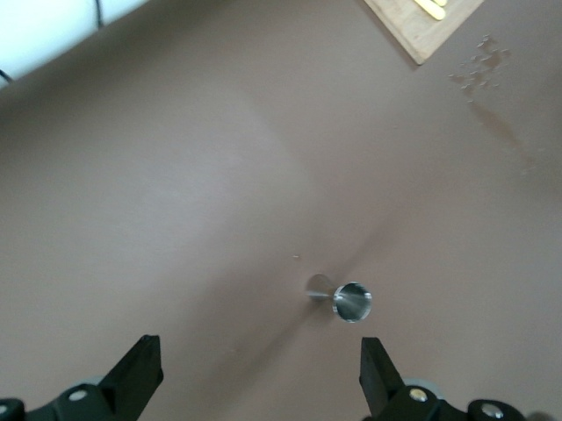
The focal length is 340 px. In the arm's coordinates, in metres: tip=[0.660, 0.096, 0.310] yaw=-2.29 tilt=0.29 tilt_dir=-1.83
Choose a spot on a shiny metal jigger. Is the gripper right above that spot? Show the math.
Shiny metal jigger: at (349, 298)
Spot straight below the gripper: (219, 268)
Offset right in the picture: about 0.150 m
Offset up in the picture: about -0.033 m
Picture right, in the arm's axes = (cos(yaw), sin(yaw)) = (cos(-2.29), sin(-2.29)) = (-0.659, -0.752)
Picture up, in the arm's axes = (-sin(yaw), cos(yaw)) = (0.752, -0.659)
Move = offset right * picture right + offset up * picture up = 0.150 * (-0.659, -0.752) + (-0.033) * (0.752, -0.659) = (-0.124, -0.091) m
Target = tip + move = (0.660, 0.096) + (-0.124, -0.091) = (0.536, 0.005) m
Distance to move = sqrt((-0.124)^2 + (-0.091)^2) = 0.154 m
Lined up (within 0.02 m)? 0.154 >= 0.02, so no
